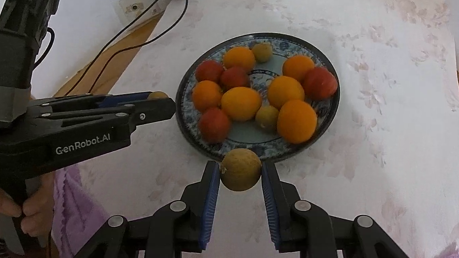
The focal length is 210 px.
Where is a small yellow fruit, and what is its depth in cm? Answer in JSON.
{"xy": [240, 166], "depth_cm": 11.7}
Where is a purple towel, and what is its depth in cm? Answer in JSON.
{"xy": [78, 216], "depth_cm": 17.6}
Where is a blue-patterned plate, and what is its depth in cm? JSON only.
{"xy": [245, 135], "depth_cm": 19.9}
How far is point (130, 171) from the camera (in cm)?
20.9
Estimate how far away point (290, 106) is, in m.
0.17
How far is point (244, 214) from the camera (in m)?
0.16
